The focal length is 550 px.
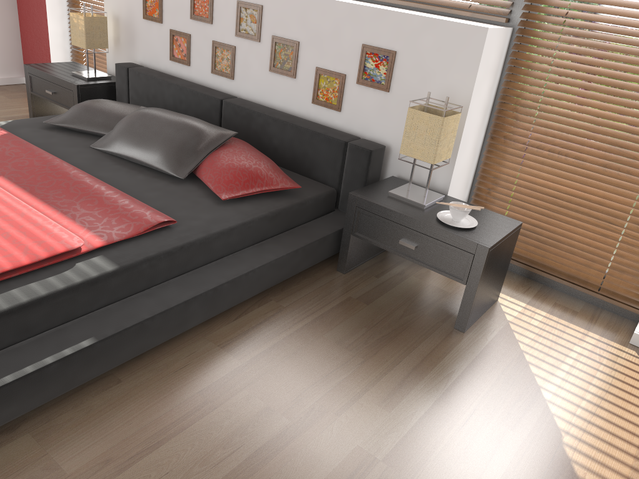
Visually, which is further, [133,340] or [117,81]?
[117,81]

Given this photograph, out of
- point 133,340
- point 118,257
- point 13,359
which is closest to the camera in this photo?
point 13,359

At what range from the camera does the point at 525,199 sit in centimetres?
282

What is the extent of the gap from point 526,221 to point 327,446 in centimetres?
168

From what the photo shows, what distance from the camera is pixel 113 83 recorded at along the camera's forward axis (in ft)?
13.0

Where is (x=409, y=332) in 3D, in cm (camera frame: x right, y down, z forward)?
(38, 40, 238)

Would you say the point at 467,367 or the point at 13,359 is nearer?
the point at 13,359

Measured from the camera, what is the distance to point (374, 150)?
276cm

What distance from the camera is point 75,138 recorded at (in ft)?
10.3

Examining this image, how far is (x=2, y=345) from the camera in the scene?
170cm

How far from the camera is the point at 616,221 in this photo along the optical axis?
2.59 meters

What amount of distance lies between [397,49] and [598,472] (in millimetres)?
1990

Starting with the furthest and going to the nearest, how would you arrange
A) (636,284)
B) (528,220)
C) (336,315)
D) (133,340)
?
(528,220)
(636,284)
(336,315)
(133,340)

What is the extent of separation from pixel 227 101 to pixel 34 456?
7.31 ft

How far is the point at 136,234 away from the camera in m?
2.15

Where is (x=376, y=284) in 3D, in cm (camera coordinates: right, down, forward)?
(28, 22, 270)

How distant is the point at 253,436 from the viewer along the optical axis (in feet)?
5.76

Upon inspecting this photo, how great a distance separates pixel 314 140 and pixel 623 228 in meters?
1.57

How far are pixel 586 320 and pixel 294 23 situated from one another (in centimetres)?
216

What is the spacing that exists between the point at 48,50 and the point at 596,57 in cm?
439

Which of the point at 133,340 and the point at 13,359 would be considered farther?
the point at 133,340

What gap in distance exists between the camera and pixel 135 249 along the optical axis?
2097 millimetres

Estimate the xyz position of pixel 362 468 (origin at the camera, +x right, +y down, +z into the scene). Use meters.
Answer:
(0.13, 0.70, 1.70)
